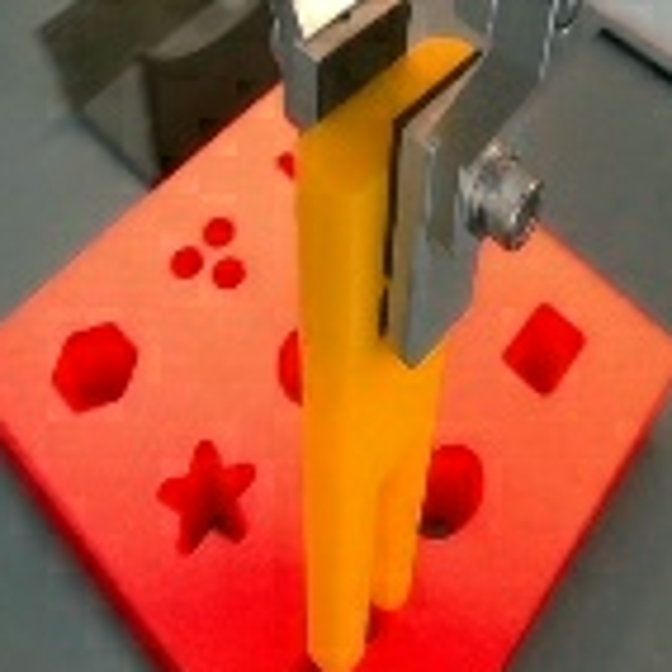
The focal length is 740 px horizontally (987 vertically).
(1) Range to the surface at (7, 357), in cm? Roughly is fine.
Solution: Approximately 31 cm.
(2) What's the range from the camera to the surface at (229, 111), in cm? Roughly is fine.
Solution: Approximately 43 cm.
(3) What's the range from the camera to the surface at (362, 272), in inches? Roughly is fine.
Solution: Approximately 5 in.
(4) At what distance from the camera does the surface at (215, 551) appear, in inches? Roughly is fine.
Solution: Approximately 11 in.
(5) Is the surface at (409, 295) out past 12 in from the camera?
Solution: Nope.
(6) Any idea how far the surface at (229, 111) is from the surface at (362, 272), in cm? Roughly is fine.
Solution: Approximately 33 cm.
